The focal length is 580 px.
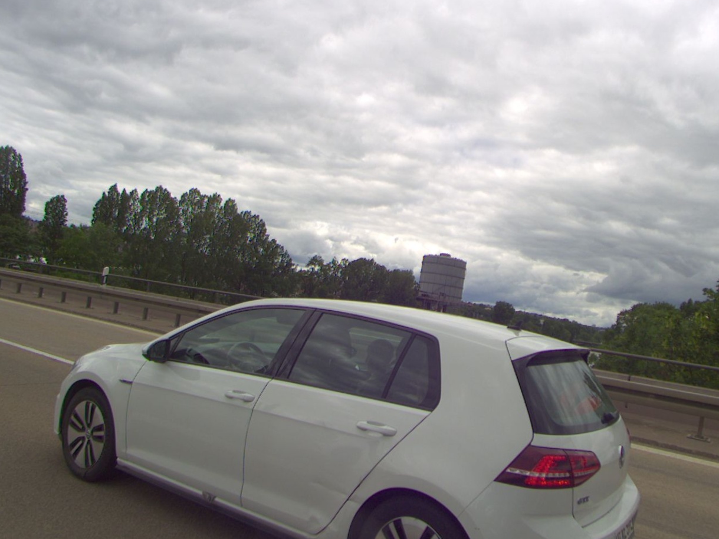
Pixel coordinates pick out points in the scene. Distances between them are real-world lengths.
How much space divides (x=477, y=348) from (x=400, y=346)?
15.9 inches

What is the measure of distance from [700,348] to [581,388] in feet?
31.5

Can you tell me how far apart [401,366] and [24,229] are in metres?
93.9

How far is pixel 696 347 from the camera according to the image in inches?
402

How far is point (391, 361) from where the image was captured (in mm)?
2895

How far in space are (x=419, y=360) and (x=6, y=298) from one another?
743 inches

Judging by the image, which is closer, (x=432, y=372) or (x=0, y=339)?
(x=432, y=372)

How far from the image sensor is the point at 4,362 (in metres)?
8.10

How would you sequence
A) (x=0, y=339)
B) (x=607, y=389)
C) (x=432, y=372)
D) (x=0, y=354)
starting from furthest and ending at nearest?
(x=0, y=339) > (x=0, y=354) > (x=432, y=372) > (x=607, y=389)

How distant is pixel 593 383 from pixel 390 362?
3.22 ft

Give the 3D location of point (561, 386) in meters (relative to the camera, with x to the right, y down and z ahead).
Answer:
(0.88, 0.49, 2.43)

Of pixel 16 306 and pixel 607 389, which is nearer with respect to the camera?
pixel 607 389

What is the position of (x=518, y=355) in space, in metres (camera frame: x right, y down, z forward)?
(0.74, 0.38, 2.60)

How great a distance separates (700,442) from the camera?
7.72 metres

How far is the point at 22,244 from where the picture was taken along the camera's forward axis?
271 feet

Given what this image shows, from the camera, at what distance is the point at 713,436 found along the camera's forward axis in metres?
8.35

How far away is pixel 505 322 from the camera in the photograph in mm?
3320

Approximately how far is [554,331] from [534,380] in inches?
22.5

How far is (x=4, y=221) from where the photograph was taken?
84626mm

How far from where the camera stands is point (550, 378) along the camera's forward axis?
7.97 feet

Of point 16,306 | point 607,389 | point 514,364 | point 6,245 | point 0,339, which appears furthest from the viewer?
point 6,245

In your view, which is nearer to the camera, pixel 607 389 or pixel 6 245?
pixel 607 389

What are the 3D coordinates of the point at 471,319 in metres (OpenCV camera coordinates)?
(0.60, 0.26, 3.03)
